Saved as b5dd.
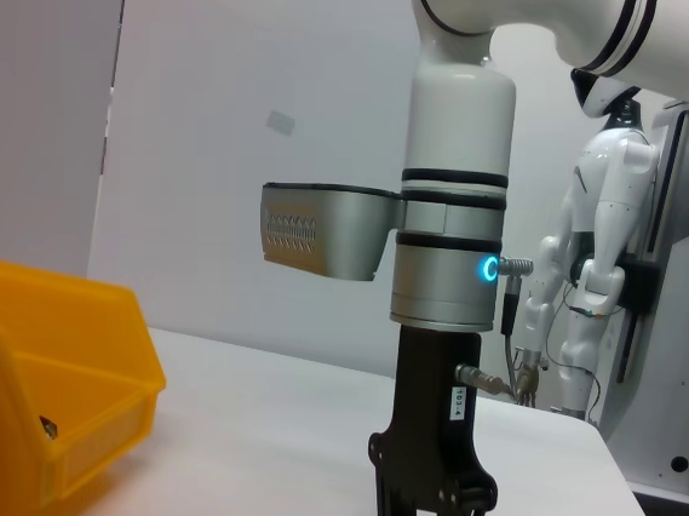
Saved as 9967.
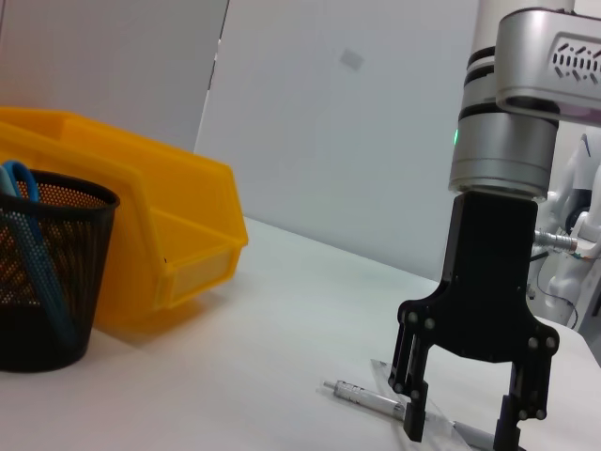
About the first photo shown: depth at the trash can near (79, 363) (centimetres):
50.7
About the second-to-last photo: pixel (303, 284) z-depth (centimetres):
85.1
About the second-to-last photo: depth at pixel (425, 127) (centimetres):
40.4
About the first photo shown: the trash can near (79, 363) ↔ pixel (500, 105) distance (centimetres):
32.5
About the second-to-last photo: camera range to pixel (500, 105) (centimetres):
40.2
